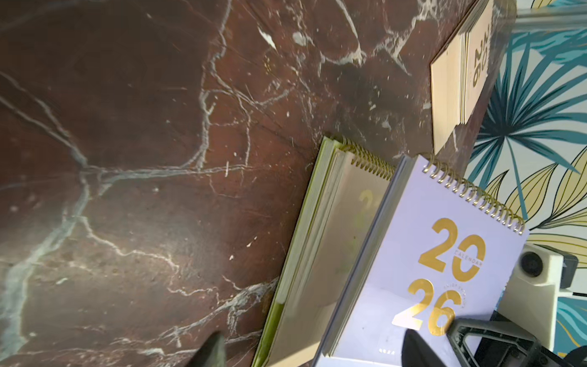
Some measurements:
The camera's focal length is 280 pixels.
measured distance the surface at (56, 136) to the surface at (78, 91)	1.9 cm
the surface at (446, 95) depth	40.3 cm
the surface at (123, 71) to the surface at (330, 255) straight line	18.9 cm
